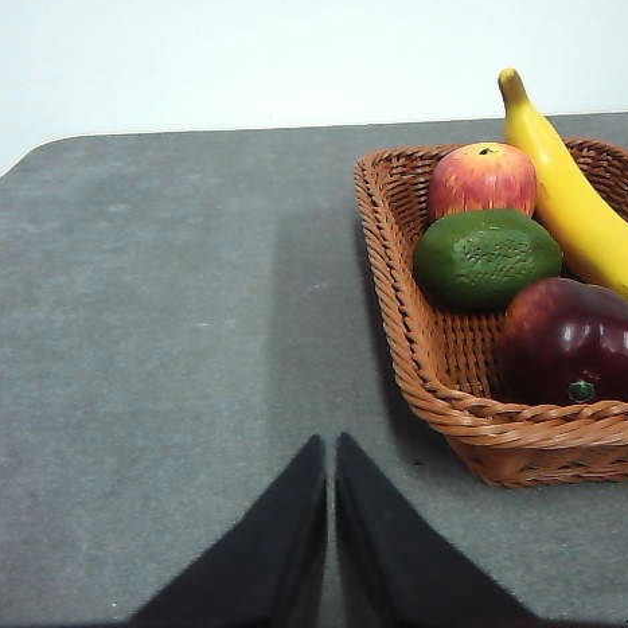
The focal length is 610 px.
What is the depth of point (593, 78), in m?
0.694
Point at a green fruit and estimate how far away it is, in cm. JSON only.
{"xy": [487, 257], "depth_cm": 32.7}
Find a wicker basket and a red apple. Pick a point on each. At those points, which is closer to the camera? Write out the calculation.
Wicker basket: at (525, 433), depth ≈ 20.8 cm
Red apple: at (483, 178), depth ≈ 37.0 cm
Comparison: 20.8 < 37.0
Closer: wicker basket
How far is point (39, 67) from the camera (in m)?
0.652
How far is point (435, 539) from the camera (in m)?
0.082
